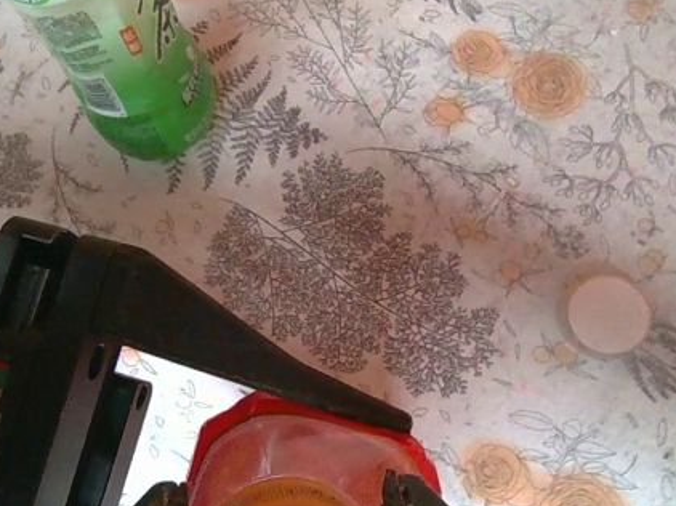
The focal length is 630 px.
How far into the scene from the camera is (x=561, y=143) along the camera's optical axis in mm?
340

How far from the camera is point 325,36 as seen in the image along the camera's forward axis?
1.184ft

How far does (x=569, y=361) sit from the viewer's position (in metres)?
0.310

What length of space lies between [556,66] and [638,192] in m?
0.080

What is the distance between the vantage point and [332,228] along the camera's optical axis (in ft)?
1.083

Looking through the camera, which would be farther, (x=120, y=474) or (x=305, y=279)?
(x=305, y=279)

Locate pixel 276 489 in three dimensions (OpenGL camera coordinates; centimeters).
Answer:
(-0.9, -3.5, -8.9)

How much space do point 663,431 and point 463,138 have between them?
0.566ft

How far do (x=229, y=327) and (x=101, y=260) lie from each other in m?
0.031

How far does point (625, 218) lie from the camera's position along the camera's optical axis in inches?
12.94

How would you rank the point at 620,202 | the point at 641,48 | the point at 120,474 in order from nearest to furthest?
the point at 120,474 → the point at 620,202 → the point at 641,48

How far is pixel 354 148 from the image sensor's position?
342 millimetres

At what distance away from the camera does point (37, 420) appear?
0.121 meters

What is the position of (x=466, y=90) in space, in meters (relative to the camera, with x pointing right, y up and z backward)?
(0.068, 0.086, -0.350)

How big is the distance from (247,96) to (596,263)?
0.665 ft

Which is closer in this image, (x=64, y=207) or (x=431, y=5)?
(x=64, y=207)

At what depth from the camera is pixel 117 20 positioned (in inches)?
9.25

